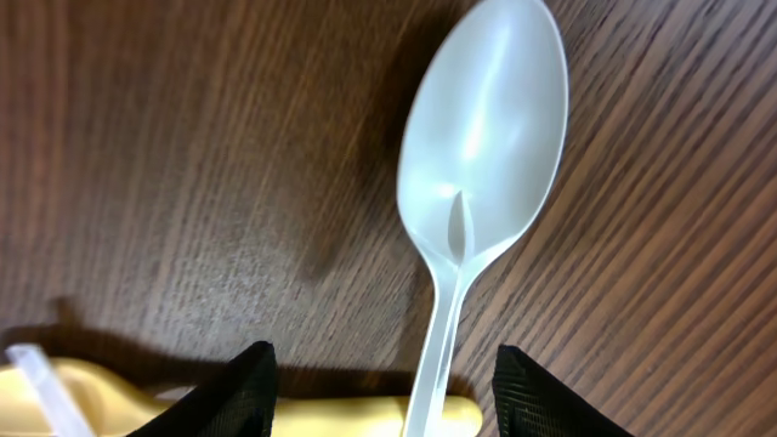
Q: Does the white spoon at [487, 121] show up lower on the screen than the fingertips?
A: no
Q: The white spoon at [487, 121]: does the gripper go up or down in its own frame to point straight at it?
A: up
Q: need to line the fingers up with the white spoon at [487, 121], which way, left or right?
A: right
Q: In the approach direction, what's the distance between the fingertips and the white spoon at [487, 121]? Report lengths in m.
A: 0.016
